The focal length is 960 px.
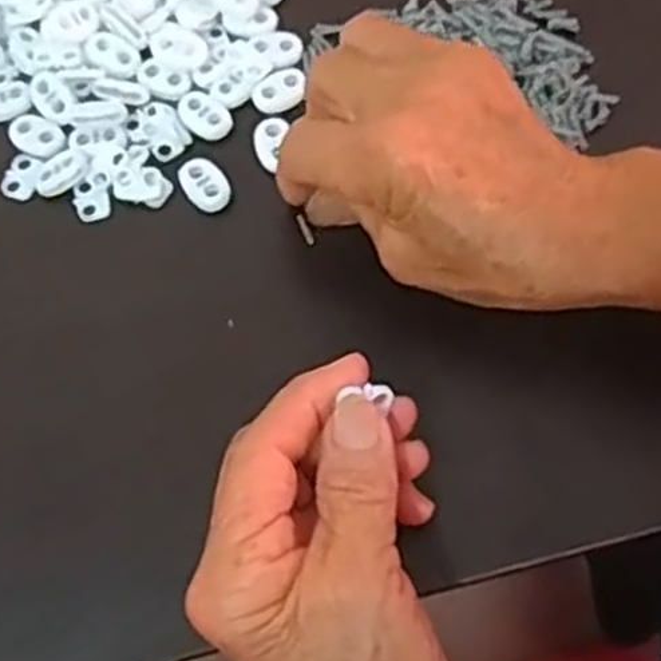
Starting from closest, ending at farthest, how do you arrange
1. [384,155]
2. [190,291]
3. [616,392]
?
[384,155] → [190,291] → [616,392]

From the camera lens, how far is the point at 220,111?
0.378 m

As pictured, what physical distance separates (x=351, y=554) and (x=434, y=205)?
10.6cm

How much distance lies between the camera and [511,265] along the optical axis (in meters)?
0.296

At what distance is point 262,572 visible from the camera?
0.252 meters

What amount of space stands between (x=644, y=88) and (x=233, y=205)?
19.5 centimetres

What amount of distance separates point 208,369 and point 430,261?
0.308 ft

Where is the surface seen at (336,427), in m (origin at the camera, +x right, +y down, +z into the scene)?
(0.002, 0.029, 0.282)

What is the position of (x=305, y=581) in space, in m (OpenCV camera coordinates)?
(-0.007, 0.067, 0.253)

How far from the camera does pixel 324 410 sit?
0.923 feet

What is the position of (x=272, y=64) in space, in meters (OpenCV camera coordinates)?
(-0.023, -0.103, 0.384)

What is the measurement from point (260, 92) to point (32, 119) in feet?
0.292

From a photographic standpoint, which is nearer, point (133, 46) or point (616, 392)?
point (133, 46)

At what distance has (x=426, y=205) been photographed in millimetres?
289

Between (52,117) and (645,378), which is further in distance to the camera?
(645,378)

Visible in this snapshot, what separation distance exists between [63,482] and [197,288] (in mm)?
86

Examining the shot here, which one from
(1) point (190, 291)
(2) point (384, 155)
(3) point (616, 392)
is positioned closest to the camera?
(2) point (384, 155)

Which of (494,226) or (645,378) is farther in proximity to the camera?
(645,378)

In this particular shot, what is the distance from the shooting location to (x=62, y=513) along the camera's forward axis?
33.3cm

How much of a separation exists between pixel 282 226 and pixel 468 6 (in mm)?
118

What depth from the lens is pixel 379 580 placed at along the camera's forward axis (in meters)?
0.254

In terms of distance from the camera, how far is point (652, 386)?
1.518 feet

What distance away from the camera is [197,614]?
25.5 centimetres
